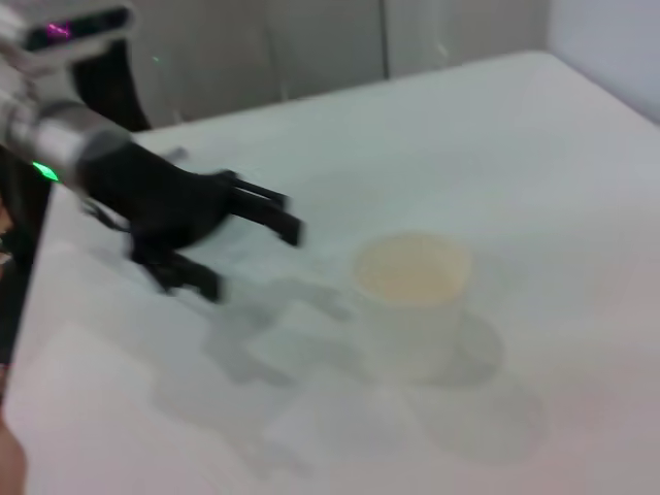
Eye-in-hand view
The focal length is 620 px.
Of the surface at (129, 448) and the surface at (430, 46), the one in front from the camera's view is the surface at (129, 448).
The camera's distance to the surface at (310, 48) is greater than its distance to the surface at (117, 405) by 1.515 m.
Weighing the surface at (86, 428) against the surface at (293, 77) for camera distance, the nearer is the surface at (86, 428).
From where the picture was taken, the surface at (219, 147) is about 0.692 m away.
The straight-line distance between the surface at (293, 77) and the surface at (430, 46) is 0.576 m.
